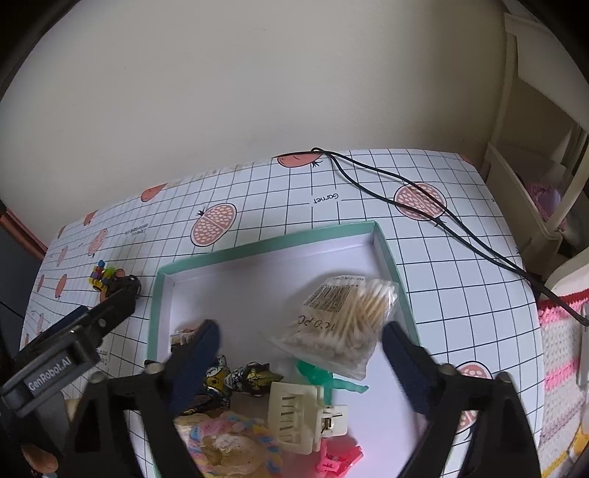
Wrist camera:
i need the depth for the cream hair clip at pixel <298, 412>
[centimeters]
12.2 cm
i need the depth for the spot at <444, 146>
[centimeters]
30.1 cm
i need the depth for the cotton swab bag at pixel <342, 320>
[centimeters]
13.5 cm
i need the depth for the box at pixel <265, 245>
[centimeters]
20.7 cm
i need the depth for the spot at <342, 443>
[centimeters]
12.8 cm
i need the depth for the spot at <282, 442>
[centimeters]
11.0 cm
